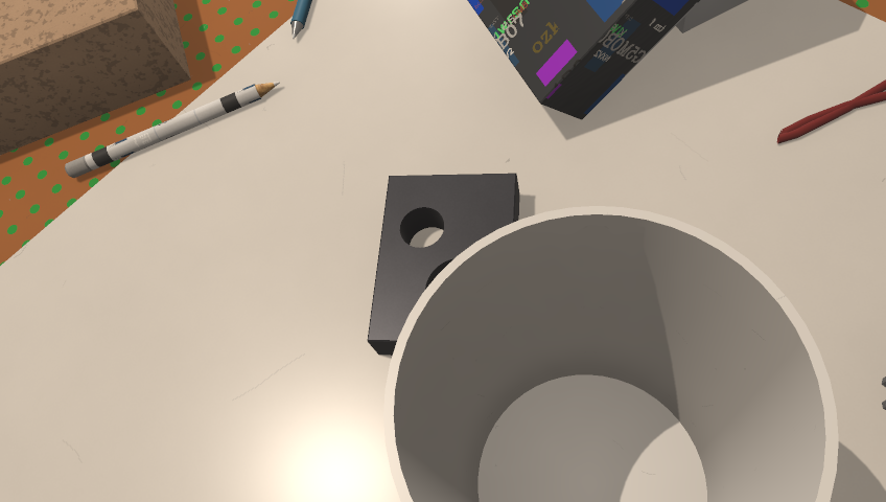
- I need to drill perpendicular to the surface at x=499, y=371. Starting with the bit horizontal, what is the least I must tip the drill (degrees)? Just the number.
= 1
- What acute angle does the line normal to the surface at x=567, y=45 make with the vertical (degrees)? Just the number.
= 37
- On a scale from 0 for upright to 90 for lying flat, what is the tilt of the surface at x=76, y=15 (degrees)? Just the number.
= 90
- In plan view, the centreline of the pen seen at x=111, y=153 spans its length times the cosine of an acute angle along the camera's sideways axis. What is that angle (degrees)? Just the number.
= 21
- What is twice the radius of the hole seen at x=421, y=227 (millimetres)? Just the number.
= 18
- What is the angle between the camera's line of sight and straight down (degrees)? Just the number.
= 27
